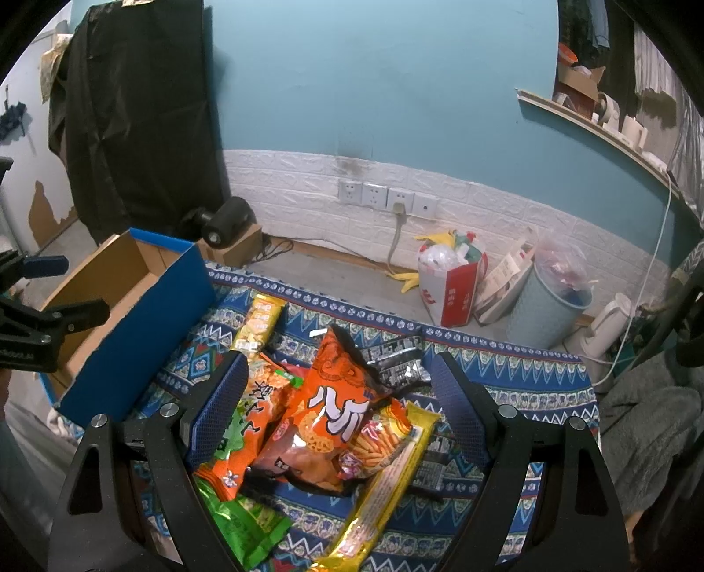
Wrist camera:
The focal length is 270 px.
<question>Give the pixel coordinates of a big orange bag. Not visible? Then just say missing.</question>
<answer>x=335, y=413</answer>
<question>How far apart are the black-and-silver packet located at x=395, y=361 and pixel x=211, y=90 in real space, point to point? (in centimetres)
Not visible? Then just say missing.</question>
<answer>Roughly 110 centimetres</answer>
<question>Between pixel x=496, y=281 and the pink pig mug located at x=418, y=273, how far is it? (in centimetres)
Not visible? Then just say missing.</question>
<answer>missing</answer>
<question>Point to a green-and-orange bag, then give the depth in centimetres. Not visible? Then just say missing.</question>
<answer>x=246, y=423, 22 centimetres</answer>
